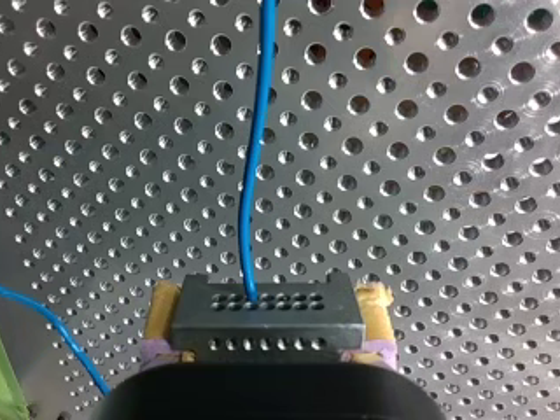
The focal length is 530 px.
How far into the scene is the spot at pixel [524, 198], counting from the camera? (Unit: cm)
around 24.6 cm
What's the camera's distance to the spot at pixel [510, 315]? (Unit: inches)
around 11.2 in
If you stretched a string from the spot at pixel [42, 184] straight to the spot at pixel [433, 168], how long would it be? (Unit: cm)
around 20.4 cm
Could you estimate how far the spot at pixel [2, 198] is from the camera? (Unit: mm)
around 299 mm
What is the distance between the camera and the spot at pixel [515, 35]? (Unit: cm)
around 20.3 cm
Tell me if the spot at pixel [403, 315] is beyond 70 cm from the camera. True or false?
false
